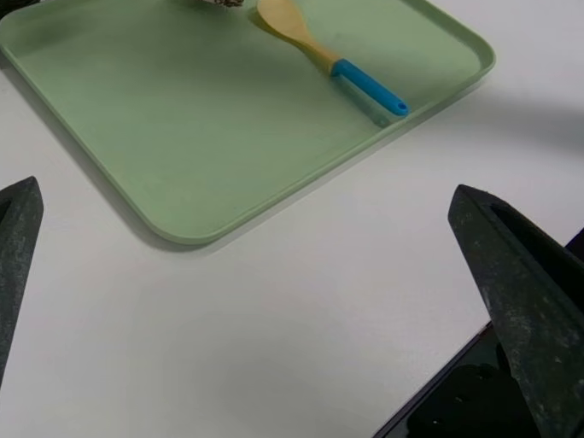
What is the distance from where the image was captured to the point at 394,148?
0.444 meters

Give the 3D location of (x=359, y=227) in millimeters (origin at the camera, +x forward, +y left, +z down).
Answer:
(389, -44, 6)

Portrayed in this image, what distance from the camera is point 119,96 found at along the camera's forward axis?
405 mm

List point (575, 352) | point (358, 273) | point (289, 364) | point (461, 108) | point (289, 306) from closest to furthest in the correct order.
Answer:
point (575, 352) < point (289, 364) < point (289, 306) < point (358, 273) < point (461, 108)

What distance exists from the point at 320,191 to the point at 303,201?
17mm

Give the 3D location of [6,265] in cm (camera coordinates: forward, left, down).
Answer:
(9.3, 5.2, 0.9)

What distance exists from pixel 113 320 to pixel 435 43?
400 millimetres

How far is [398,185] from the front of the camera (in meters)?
0.421

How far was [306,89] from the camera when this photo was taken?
0.459 m

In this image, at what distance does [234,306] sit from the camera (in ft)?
1.081

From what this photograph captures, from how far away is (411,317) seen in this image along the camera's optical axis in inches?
14.03

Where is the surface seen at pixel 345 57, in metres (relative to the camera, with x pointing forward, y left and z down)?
(0.496, -0.045, -0.142)

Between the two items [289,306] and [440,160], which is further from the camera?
[440,160]

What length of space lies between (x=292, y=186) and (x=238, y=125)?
2.81 inches

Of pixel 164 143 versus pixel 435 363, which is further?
pixel 164 143

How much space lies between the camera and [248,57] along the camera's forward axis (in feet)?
1.532

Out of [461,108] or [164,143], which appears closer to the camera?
[164,143]

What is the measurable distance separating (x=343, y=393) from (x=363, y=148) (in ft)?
0.627

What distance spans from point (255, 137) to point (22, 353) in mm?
224

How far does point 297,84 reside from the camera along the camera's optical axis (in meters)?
0.461

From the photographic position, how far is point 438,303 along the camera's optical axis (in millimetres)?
368

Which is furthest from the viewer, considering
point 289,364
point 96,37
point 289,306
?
point 96,37

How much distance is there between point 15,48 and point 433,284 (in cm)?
35.9
